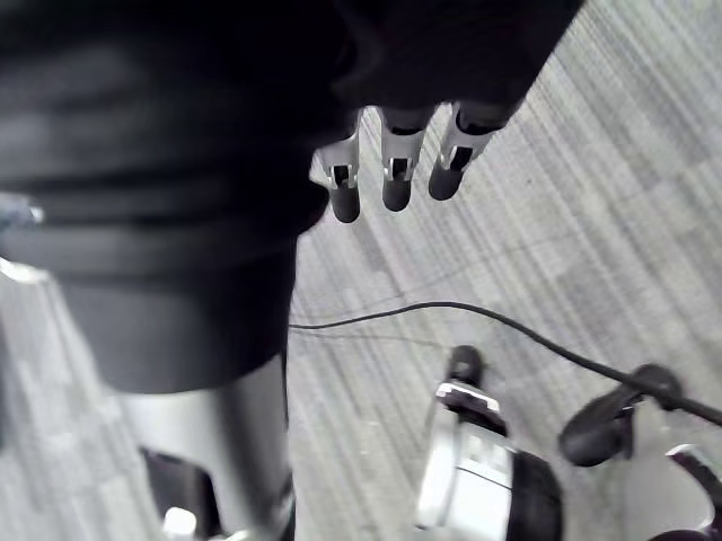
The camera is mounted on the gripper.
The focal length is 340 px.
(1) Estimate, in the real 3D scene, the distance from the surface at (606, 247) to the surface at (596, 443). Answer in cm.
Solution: 31.5 centimetres
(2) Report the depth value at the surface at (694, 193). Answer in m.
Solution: 0.548 metres
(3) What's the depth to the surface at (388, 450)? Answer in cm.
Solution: 64.1 centimetres
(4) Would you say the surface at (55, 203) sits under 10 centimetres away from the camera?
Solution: yes
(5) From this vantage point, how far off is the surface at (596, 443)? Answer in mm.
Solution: 476 millimetres
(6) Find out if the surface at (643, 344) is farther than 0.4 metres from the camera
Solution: yes
